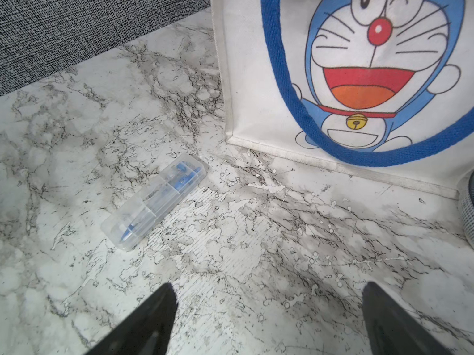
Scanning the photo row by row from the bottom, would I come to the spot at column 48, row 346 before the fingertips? Yes
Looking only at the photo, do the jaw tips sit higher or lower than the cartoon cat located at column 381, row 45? Lower
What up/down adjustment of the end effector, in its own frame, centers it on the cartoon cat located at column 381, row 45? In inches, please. 4.1 in up
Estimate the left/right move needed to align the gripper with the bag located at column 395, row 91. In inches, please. 4.4 in right
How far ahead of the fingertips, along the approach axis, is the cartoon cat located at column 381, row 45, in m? Approx. 0.128 m
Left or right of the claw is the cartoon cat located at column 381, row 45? Right
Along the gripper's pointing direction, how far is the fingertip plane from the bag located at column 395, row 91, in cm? Approx. 13.6 cm
